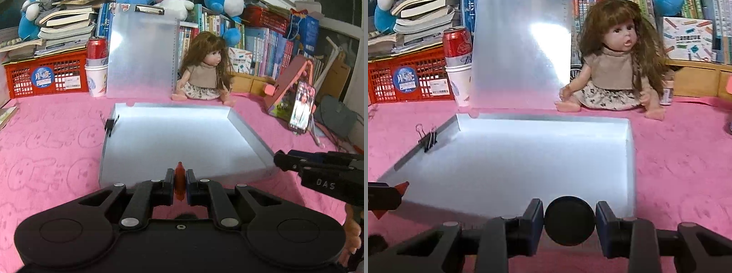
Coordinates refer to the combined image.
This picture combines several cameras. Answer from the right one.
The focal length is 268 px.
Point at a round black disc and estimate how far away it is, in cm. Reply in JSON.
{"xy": [569, 220], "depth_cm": 14.4}
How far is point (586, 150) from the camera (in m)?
0.381
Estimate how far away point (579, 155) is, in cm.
36.9
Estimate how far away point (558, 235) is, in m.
0.142
